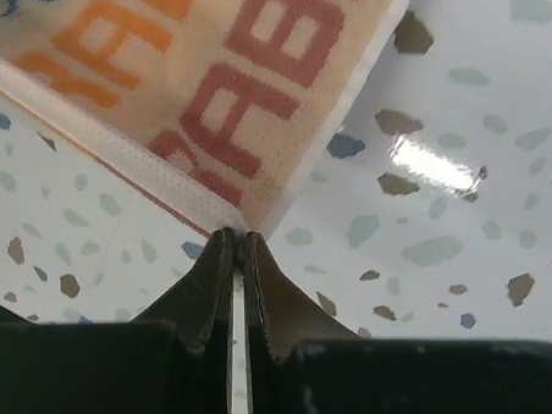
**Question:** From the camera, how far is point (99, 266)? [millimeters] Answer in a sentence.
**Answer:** The camera is separated from point (99, 266) by 291mm.

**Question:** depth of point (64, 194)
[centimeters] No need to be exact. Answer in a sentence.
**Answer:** From the viewpoint of this photo, point (64, 194) is 27cm away.

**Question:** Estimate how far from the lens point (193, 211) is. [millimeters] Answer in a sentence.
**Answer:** The depth of point (193, 211) is 147mm.

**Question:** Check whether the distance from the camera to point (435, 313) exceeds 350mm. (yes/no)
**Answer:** no

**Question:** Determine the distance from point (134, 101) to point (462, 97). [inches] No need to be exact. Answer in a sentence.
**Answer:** The distance of point (134, 101) from point (462, 97) is about 6in.

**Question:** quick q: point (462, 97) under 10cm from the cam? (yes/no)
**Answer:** no

